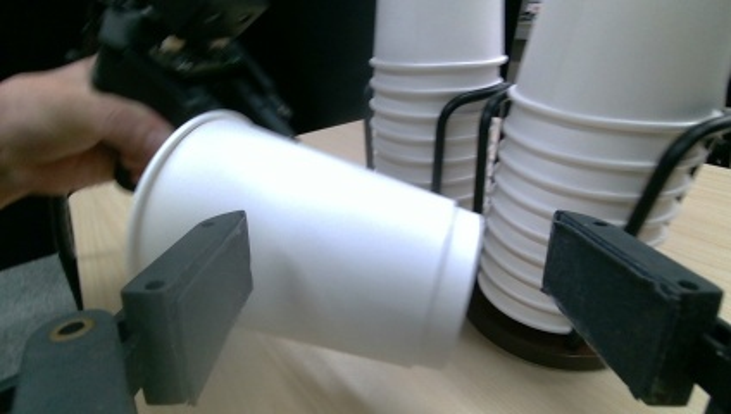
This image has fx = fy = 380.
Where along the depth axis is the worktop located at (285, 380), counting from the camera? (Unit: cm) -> 19.8 centimeters.
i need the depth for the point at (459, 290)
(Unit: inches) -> Approximately 4.5 inches.
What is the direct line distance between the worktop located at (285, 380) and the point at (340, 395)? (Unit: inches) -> Roughly 1.2 inches.
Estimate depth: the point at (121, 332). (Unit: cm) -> Close to 6.3 centimeters.
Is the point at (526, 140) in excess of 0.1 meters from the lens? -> Yep.
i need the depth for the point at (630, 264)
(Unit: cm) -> About 7.2 centimeters.
